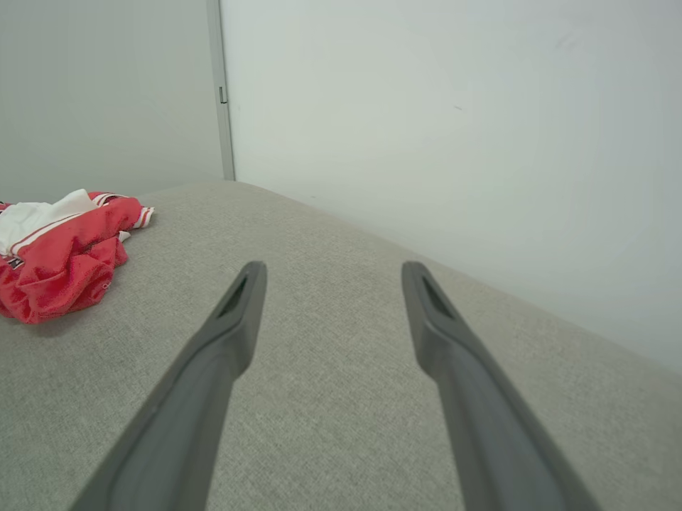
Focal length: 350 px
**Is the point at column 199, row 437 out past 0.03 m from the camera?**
yes

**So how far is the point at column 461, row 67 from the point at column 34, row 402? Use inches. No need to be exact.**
23 in

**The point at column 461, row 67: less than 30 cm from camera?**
no

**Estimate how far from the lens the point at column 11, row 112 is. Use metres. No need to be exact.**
0.52 m

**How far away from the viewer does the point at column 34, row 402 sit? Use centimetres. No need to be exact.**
22 cm

